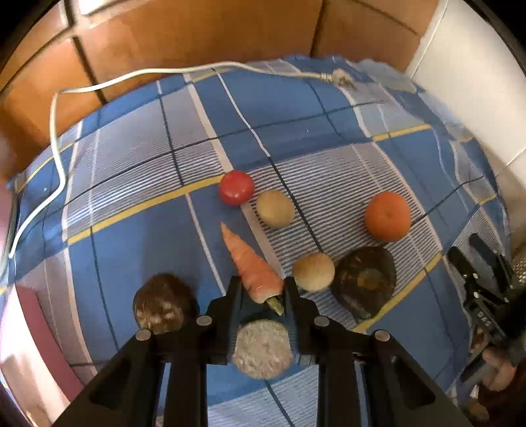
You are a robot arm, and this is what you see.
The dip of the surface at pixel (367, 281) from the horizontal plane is 21°.
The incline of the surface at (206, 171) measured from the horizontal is 0°.
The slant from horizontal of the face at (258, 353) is 4°.
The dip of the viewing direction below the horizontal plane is 65°.
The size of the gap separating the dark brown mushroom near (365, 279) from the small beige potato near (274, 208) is 4 centimeters.
